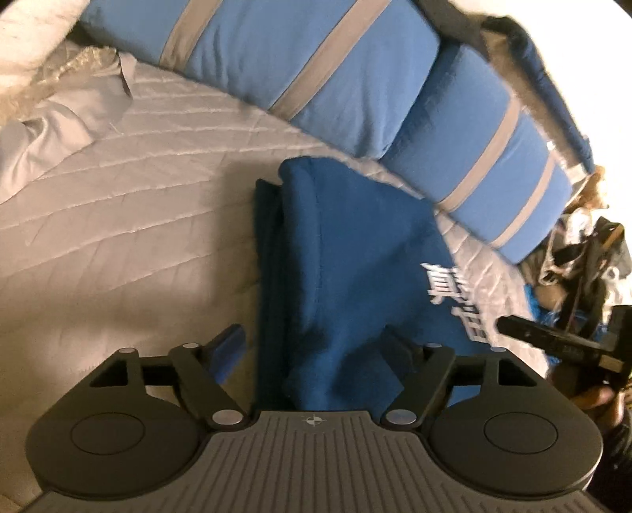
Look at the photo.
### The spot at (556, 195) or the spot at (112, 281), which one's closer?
the spot at (112, 281)

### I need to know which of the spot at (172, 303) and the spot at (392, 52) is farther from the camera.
the spot at (392, 52)

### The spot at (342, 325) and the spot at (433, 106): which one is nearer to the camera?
the spot at (342, 325)

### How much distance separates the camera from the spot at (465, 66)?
about 39.4 cm

